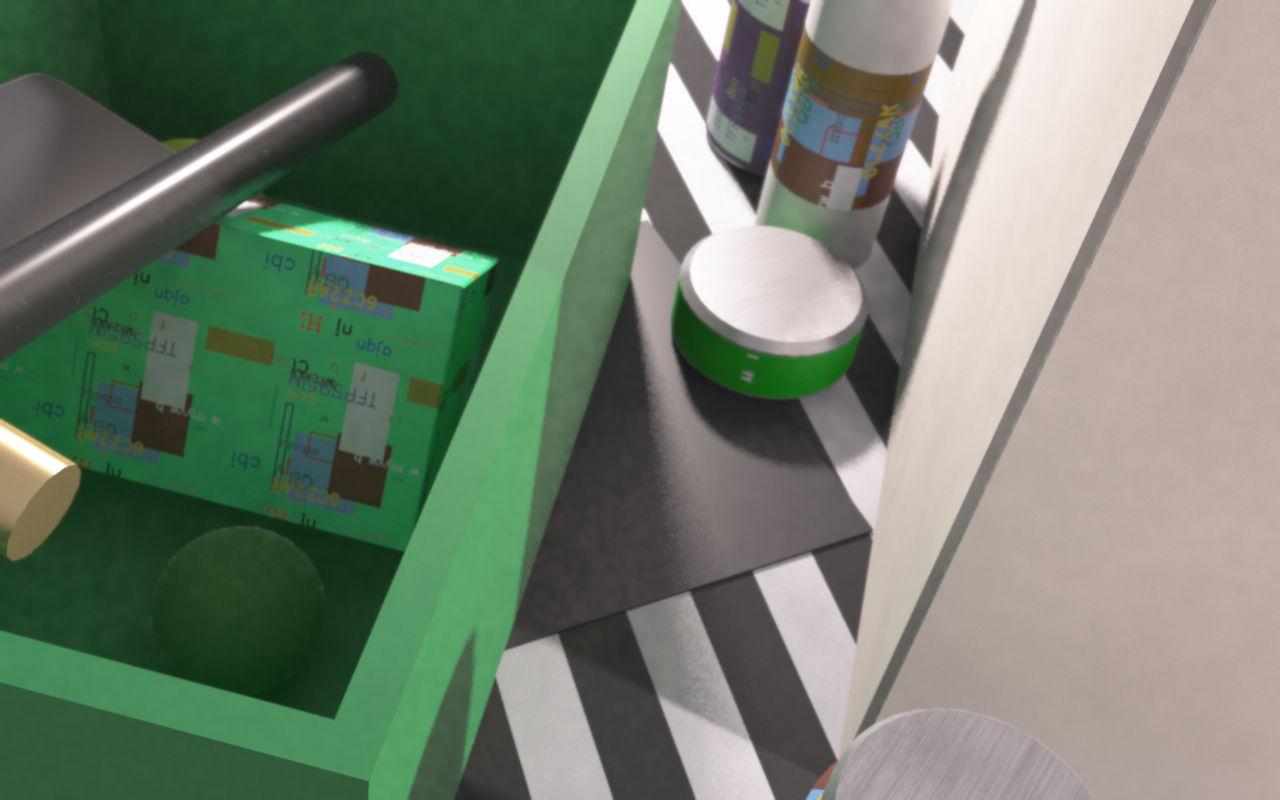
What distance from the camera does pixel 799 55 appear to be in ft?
2.209

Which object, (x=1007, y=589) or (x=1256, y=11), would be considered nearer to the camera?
(x=1256, y=11)

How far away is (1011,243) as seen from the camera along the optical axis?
0.464 meters

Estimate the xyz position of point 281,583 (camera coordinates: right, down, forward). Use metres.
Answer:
(-0.117, 0.060, 0.488)

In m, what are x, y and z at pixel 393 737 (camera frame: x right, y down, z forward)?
(-0.055, 0.076, 0.336)

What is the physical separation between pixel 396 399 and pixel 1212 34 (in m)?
0.299

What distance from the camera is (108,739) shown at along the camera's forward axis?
32.8cm

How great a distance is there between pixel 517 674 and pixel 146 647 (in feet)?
0.427

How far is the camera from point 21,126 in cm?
50.0

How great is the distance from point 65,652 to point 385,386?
7.94 inches

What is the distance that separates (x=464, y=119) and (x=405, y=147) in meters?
0.034

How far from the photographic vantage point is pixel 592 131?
0.491 metres

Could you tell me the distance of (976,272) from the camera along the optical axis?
0.524 m

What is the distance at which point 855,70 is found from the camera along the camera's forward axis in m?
0.648

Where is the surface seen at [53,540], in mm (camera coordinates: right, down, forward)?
(-215, 52, 550)

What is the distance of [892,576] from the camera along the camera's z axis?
0.527 m

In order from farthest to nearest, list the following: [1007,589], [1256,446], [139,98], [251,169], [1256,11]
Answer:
[139,98]
[251,169]
[1007,589]
[1256,446]
[1256,11]

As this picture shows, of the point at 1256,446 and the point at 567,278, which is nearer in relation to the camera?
the point at 1256,446

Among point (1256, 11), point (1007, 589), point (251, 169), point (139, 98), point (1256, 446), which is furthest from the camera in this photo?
point (139, 98)

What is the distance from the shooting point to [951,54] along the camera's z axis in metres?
0.890

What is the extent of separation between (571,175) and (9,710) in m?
0.232

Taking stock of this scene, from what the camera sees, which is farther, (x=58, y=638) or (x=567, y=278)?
(x=58, y=638)

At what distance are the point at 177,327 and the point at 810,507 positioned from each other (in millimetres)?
261
